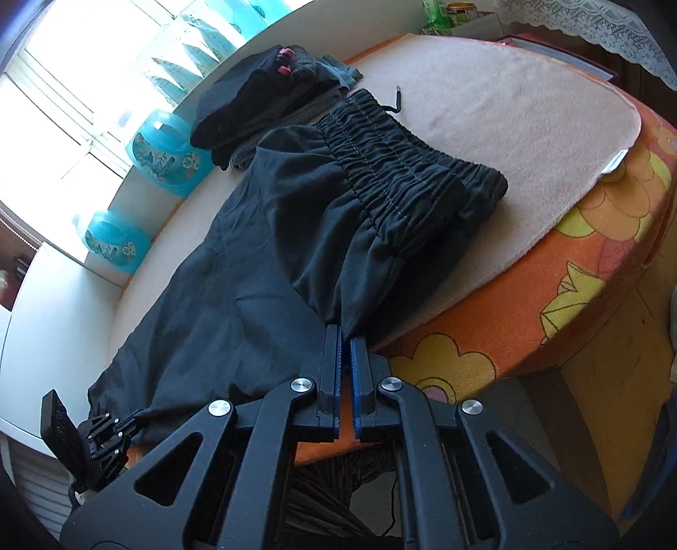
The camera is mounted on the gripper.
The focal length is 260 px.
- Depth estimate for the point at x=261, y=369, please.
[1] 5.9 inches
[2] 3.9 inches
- [1]
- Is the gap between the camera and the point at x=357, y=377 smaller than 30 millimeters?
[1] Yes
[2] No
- [2]
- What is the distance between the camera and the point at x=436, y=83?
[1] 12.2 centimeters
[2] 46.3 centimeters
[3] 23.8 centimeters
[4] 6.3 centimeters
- [3]
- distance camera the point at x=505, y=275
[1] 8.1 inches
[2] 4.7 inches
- [2]
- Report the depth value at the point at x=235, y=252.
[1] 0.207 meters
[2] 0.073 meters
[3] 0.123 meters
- [1]
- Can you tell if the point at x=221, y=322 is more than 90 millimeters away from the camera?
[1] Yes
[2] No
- [1]
